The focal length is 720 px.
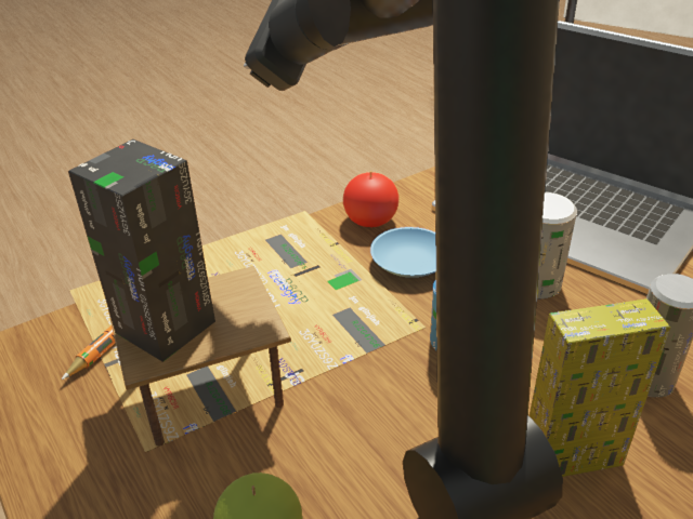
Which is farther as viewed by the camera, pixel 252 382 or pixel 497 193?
pixel 252 382

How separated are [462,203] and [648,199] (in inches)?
30.50

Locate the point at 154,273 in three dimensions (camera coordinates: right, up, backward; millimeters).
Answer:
(-169, -12, -629)

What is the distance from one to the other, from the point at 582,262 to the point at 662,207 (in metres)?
0.196

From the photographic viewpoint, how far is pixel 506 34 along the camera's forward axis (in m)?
0.338

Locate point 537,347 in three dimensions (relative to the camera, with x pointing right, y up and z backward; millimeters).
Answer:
(223, -103, -836)

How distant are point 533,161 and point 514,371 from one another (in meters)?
0.141

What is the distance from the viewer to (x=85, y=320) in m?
0.889

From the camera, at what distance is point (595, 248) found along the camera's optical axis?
0.969 meters

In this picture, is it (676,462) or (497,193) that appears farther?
(676,462)

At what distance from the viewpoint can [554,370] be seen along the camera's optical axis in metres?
0.612

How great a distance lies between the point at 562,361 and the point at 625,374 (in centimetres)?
6.7

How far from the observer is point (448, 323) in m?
0.442

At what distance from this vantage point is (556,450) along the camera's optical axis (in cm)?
66.4

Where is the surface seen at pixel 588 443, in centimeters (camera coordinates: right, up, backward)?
(22.6, -17.2, -66.8)

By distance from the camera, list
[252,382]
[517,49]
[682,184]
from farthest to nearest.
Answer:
[682,184] > [252,382] > [517,49]

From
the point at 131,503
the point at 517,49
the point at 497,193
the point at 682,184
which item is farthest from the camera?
the point at 682,184

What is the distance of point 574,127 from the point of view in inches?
44.20

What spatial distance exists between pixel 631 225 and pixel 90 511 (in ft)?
2.555

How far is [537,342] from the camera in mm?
843

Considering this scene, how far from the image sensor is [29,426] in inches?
29.81

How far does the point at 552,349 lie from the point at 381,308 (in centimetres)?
31.4
